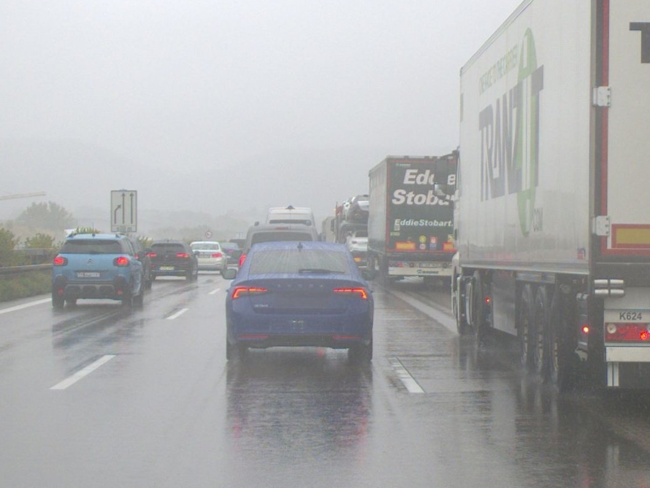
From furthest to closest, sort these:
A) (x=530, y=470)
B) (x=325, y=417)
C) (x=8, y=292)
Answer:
(x=8, y=292) → (x=325, y=417) → (x=530, y=470)

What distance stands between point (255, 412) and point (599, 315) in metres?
7.75

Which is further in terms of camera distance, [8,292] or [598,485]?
[8,292]

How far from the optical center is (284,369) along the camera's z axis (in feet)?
78.9

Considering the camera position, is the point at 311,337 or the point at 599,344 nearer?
the point at 599,344

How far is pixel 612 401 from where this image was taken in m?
16.9

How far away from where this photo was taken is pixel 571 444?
55.3 ft

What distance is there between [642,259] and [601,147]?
38.0 inches

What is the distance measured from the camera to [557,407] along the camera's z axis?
55.9 ft

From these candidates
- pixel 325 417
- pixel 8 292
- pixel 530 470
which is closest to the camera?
pixel 530 470

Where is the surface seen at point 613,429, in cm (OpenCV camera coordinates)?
(233, 148, 1695)

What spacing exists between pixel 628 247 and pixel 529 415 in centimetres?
156

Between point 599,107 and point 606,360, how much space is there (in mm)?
3211

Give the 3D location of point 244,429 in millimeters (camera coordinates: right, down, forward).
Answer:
(-918, 2117, 24064)

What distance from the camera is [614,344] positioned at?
55.9 ft

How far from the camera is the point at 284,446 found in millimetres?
24034

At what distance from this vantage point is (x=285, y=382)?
2411cm

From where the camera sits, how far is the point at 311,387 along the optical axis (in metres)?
24.0

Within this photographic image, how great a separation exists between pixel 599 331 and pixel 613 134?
5.18 feet

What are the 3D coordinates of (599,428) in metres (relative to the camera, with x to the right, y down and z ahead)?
(2.22, 1.48, 16.99)

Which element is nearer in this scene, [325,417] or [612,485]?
[612,485]

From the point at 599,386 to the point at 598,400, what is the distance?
0.12 m

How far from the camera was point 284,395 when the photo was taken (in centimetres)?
2410
